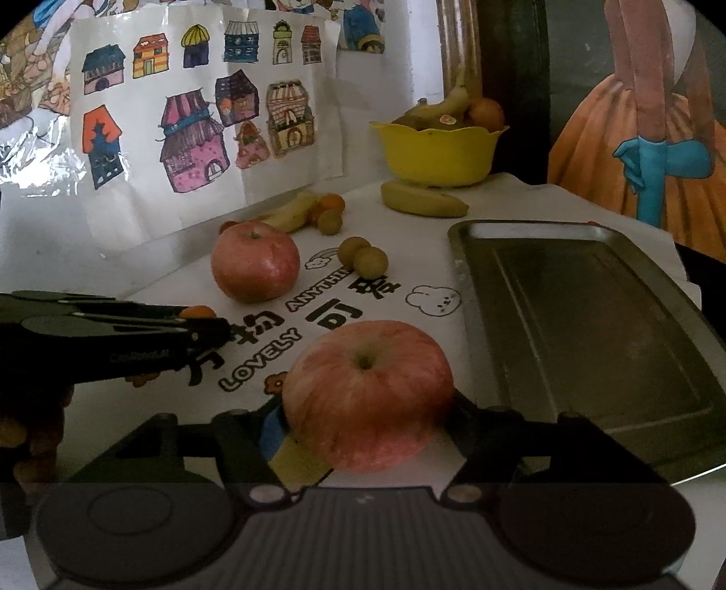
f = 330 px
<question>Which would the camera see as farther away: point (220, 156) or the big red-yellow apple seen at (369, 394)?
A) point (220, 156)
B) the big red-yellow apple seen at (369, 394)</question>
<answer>A) point (220, 156)</answer>
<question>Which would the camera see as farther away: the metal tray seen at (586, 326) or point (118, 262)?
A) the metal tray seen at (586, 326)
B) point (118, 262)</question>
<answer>B) point (118, 262)</answer>
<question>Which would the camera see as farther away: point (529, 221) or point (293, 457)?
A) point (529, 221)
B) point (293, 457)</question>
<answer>A) point (529, 221)</answer>
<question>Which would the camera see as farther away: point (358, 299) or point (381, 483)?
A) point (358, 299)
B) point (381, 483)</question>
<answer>A) point (358, 299)</answer>
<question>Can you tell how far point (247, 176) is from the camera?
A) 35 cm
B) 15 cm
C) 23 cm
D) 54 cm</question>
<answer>A) 35 cm</answer>
